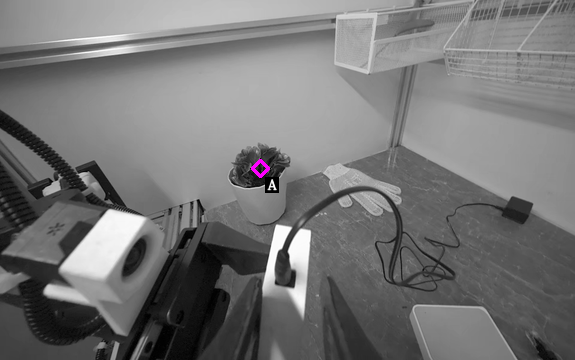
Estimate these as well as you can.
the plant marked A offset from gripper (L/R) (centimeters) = 6.4 to the left
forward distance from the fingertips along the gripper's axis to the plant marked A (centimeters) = 35.3
